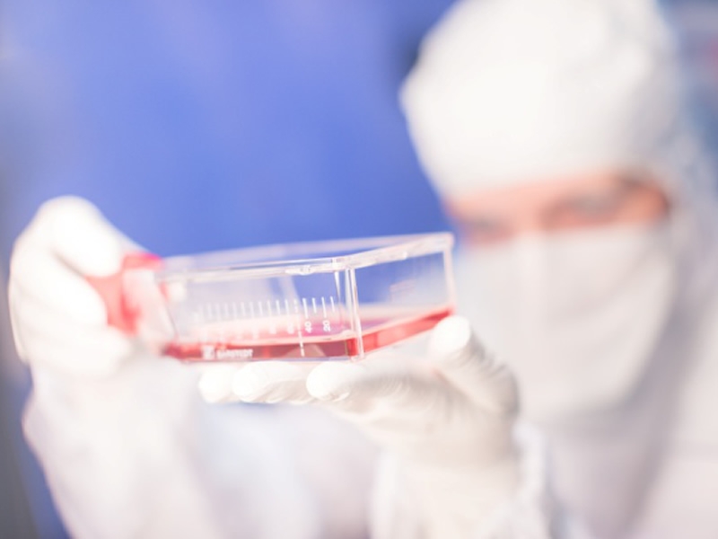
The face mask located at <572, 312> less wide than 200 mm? yep
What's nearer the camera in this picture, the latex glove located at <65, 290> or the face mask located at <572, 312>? the latex glove
